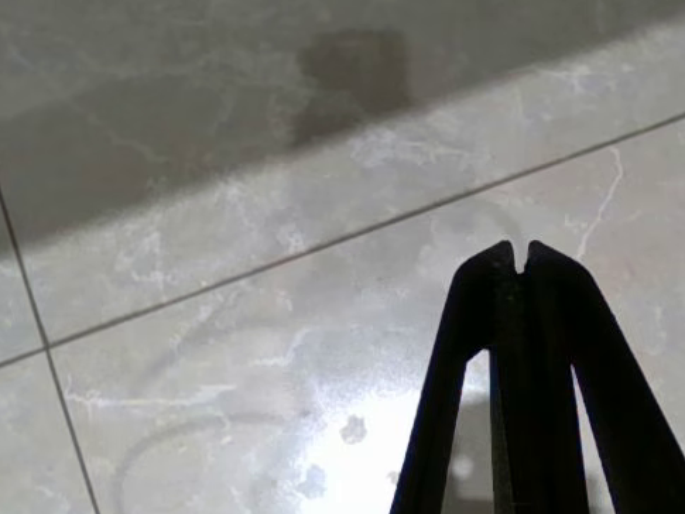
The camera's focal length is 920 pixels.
Where along the depth axis is pixel 175,386, counting from the camera? -> 67.6 cm
Find the distance between pixel 269,278 and the camera. -> 69.1 cm
How far does the camera sit from pixel 120,208? -> 71.5 cm
Tell me how far into the scene pixel 71,17 sits, measured from the camera. -> 76.1 cm
Estimate depth: pixel 65,177. -> 72.5 cm
